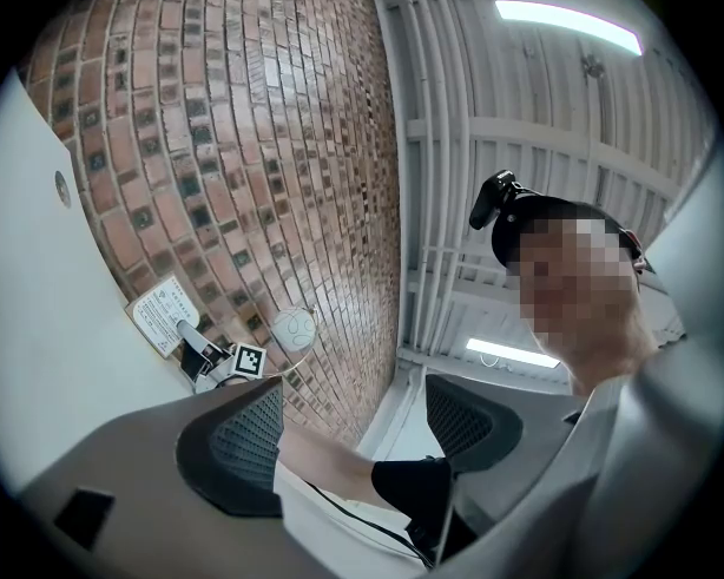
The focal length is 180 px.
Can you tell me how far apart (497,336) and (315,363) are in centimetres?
274.5

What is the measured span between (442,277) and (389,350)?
1183 millimetres

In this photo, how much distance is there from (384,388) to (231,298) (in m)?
2.964

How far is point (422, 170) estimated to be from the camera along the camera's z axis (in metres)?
1.678

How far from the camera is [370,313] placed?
1.387 m

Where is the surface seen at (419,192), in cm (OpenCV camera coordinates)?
(66.4, -111.6, 186.1)

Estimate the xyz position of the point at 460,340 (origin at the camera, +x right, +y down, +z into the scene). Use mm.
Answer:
(1644, 846, 2708)

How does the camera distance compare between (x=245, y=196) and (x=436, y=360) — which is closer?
(x=245, y=196)

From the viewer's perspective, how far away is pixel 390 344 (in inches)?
89.99

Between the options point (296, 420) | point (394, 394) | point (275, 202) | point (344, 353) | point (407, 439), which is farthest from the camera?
point (394, 394)

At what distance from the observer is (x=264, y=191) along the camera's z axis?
44.6 centimetres

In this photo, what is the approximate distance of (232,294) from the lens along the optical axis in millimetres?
433

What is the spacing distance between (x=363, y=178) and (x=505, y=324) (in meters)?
2.658

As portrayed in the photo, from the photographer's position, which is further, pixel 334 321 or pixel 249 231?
pixel 334 321

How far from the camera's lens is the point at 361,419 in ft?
6.569

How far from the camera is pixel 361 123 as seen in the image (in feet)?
2.422

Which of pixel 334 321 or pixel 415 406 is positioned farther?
pixel 415 406

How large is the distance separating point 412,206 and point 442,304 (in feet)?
4.038

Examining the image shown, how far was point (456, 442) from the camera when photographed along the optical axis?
0.059 meters

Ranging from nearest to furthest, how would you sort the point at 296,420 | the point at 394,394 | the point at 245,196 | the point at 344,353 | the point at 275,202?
the point at 245,196
the point at 275,202
the point at 296,420
the point at 344,353
the point at 394,394

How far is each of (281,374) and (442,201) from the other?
1688mm

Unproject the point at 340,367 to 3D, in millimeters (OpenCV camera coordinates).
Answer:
(-144, 521, 1126)

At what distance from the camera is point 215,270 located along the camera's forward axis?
37.7 centimetres
